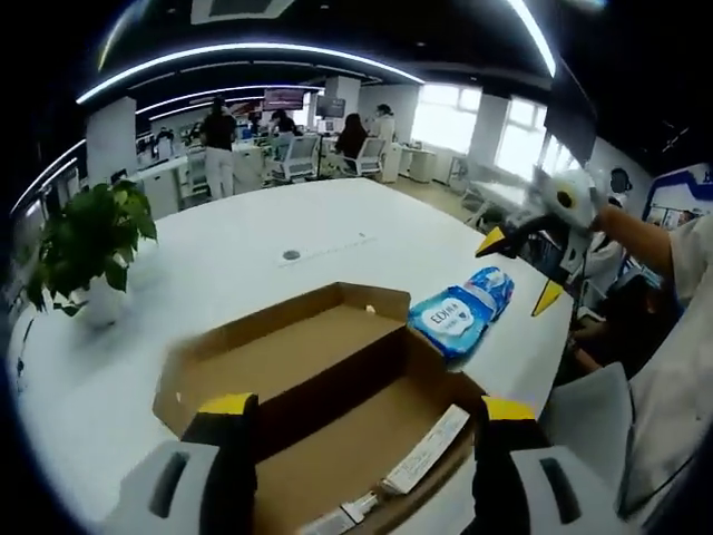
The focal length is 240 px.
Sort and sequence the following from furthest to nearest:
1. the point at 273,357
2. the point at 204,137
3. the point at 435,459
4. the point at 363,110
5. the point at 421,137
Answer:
the point at 363,110
the point at 421,137
the point at 204,137
the point at 273,357
the point at 435,459

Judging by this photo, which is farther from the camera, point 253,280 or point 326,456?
point 253,280

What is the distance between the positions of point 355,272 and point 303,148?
2.53 metres

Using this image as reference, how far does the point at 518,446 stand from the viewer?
0.06m

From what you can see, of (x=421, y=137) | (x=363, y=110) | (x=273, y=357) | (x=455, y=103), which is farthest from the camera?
(x=363, y=110)

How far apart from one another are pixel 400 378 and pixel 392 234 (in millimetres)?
463

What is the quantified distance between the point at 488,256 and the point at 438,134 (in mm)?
4627

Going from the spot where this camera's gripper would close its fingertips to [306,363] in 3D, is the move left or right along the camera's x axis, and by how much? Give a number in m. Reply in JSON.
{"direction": "left", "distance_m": 0.063}

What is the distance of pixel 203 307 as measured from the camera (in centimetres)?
36.5

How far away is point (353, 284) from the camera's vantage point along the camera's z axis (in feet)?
1.22

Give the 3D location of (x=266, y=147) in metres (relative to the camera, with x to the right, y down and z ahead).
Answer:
(-1.268, -1.796, 2.359)

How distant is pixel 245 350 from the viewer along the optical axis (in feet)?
0.95

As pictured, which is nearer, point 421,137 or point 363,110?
point 421,137

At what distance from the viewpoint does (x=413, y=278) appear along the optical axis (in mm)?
522

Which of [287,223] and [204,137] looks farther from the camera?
[204,137]

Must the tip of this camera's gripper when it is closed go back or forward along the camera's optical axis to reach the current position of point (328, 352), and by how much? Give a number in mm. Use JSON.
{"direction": "forward", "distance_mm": 131}

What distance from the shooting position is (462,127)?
11.539ft

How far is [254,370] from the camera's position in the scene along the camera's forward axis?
0.783 feet

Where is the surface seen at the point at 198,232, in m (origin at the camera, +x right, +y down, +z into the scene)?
(-0.518, -0.178, 0.569)

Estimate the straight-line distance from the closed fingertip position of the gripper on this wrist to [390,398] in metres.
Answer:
0.20

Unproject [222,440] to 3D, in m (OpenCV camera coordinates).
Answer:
(-0.052, 0.054, 0.059)

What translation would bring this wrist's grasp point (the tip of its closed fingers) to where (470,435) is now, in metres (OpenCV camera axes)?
(0.109, 0.099, 0.068)

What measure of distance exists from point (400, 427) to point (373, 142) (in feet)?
9.94

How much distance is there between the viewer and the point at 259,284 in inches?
17.17

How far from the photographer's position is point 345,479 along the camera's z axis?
20.2 cm

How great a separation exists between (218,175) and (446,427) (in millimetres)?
2849

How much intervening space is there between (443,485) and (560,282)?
11.04 inches
